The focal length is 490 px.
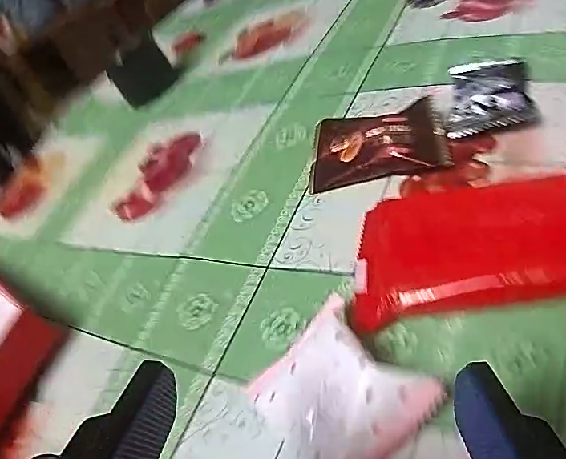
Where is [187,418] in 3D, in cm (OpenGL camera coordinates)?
(-4.1, -8.0, -19.7)

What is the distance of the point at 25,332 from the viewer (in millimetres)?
245

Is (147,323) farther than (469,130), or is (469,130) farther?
(147,323)

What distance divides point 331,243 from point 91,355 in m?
0.144

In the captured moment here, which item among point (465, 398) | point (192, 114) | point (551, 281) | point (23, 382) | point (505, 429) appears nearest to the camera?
point (505, 429)

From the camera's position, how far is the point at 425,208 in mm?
196

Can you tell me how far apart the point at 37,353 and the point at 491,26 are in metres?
0.353

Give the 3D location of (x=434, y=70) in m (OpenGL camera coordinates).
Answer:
(0.093, 0.098, -0.283)

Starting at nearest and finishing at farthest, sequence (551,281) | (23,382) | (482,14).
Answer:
(551,281)
(23,382)
(482,14)

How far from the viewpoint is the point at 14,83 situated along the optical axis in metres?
2.036

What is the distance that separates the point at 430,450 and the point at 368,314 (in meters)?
0.058

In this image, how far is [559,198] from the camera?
0.168 meters

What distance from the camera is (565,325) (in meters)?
0.151

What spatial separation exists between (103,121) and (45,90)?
184.7 cm

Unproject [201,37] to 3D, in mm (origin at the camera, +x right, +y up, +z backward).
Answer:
(-94, 217, -524)

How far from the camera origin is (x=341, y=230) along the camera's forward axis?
0.230 metres

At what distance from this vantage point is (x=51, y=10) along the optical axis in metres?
1.597

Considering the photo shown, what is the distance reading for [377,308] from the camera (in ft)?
0.596

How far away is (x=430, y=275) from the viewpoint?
0.176 metres

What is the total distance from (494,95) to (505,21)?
116mm

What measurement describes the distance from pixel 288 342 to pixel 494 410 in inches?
4.77

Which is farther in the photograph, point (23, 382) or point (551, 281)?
point (23, 382)

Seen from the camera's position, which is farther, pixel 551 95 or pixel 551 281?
pixel 551 95
